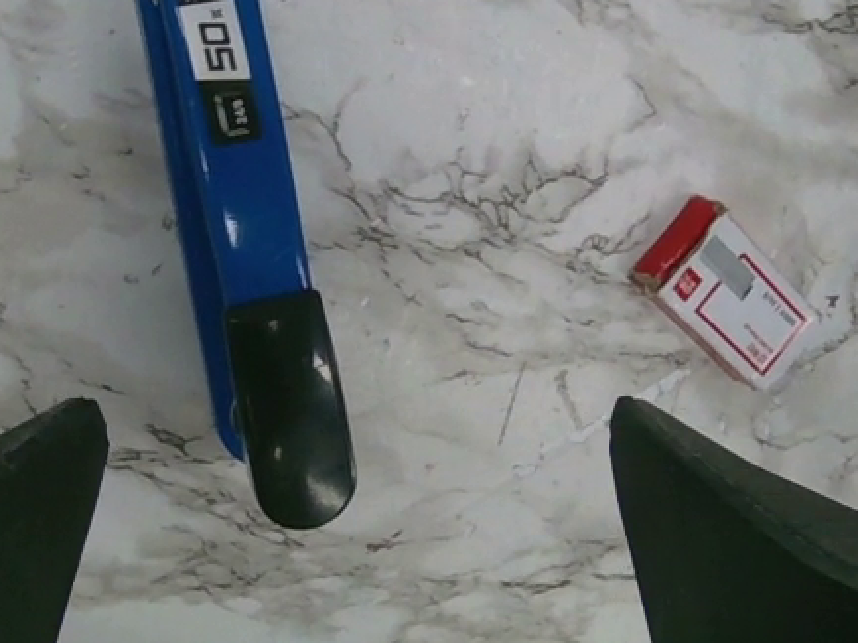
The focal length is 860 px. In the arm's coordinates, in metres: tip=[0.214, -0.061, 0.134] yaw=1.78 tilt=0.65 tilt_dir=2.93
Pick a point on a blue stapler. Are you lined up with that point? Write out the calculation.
Blue stapler: at (269, 356)
Going straight down, the gripper lands at: (278, 307)
Gap right in the image ≈ -0.003 m
Gap up in the image ≈ -0.012 m
Image right, in the arm's axes = (cos(yaw), sin(yaw)) = (cos(1.78), sin(1.78)) = (-0.208, 0.978)
Image up, in the arm's axes = (-sin(yaw), cos(yaw)) = (-0.978, -0.208)
Move = gap right × image right + gap up × image up = -0.003 × (-0.208, 0.978) + (-0.012) × (-0.978, -0.208) = (0.012, 0.000) m
New position = tip + move = (0.214, -0.061) + (0.012, 0.000) = (0.226, -0.061) m
Length of the move = √(0.012² + 0.000²) = 0.012 m
Lined up (within 0.02 m)? 0.012 < 0.02, so yes
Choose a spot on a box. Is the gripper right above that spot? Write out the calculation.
Box: at (705, 273)
Going straight down, the gripper lands at: (278, 307)
Gap right in the image ≈ 0.155 m
Gap up in the image ≈ -0.011 m (as if seen from straight overhead; perspective puts the point's pixel above the landing spot)
Image right, in the arm's axes = (cos(yaw), sin(yaw)) = (cos(1.78), sin(1.78)) = (-0.208, 0.978)
Image up, in the arm's axes = (-sin(yaw), cos(yaw)) = (-0.978, -0.208)
Move = gap right × image right + gap up × image up = 0.155 × (-0.208, 0.978) + (-0.011) × (-0.978, -0.208) = (-0.021, 0.154) m
New position = tip + move = (0.214, -0.061) + (-0.021, 0.154) = (0.193, 0.093) m
Length of the move = √((-0.021)² + 0.154²) = 0.155 m
Lined up (within 0.02 m)? 0.155 ≥ 0.02, so no
